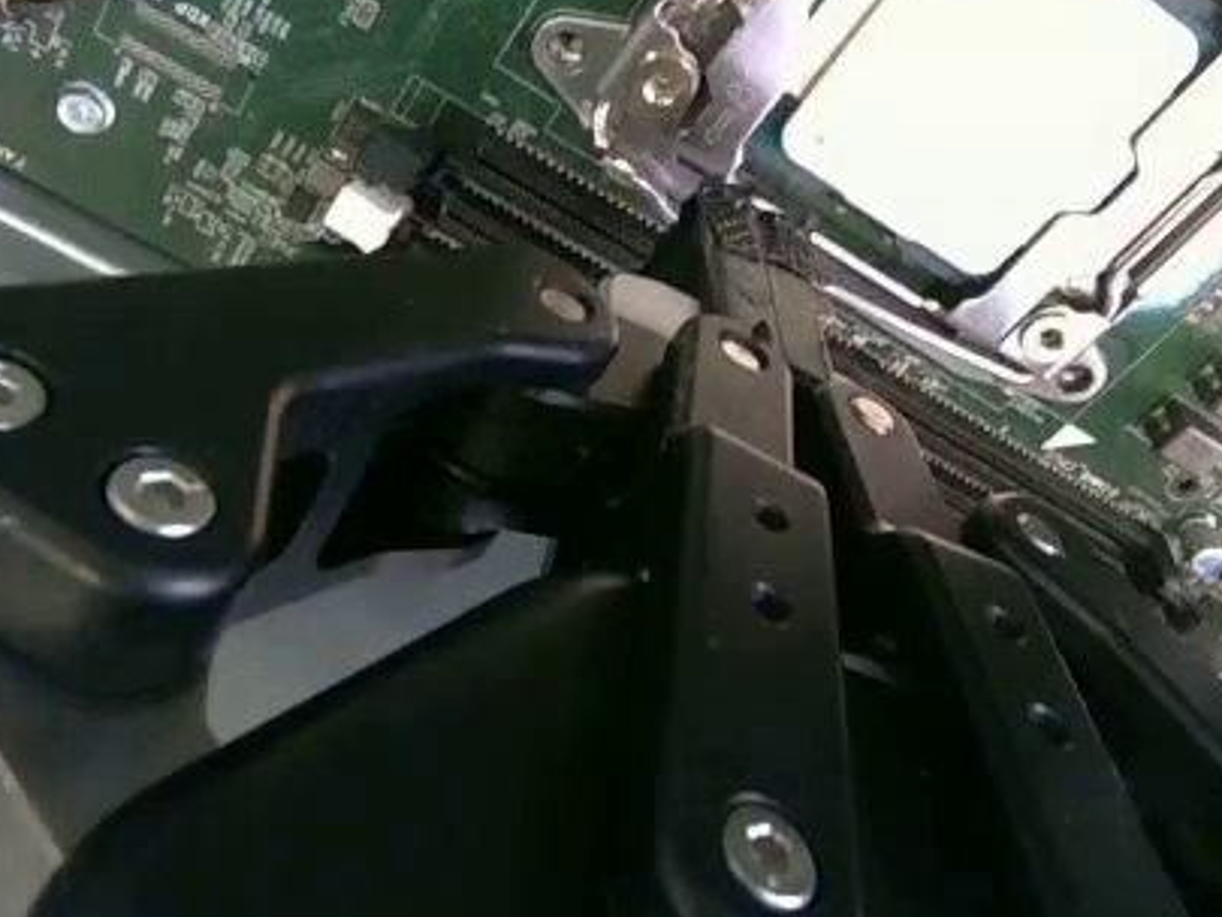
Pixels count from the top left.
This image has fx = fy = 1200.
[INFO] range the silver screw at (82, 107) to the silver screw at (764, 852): 14.8 centimeters
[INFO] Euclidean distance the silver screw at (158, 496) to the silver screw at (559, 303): 4.8 centimeters
